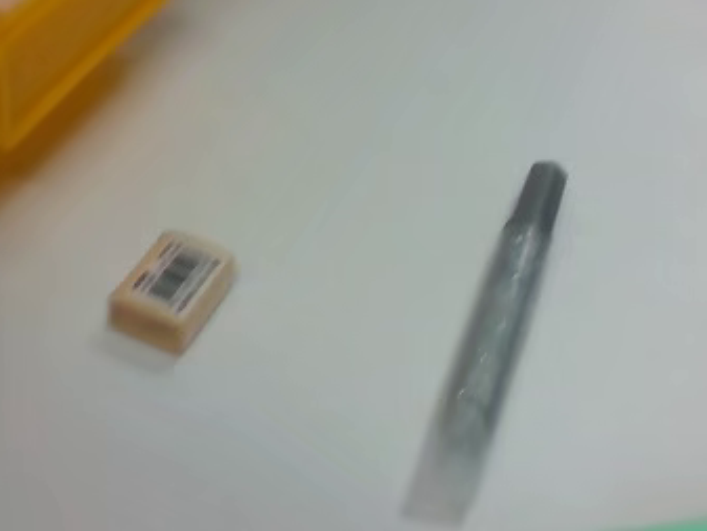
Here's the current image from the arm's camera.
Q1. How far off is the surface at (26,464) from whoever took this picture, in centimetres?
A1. 29.7 cm.

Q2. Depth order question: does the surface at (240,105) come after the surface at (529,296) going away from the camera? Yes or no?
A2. Yes.

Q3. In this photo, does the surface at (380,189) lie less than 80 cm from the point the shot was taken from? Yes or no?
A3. Yes.

